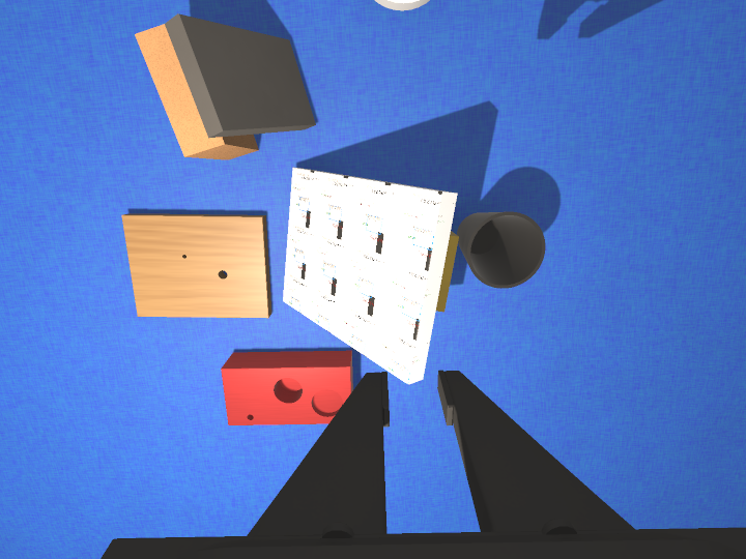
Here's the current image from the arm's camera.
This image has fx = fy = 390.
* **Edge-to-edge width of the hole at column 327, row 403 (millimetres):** 35 mm
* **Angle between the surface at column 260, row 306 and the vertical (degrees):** 90 deg
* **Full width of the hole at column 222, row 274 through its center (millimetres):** 10 mm
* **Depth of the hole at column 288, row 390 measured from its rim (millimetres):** 25 mm
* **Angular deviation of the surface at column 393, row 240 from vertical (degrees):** 41 deg
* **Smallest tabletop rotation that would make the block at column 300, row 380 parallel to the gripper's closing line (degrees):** 1 deg
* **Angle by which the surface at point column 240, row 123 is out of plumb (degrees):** 27 deg
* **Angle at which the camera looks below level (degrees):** 74 deg
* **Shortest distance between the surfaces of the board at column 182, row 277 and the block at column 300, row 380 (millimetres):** 48 mm
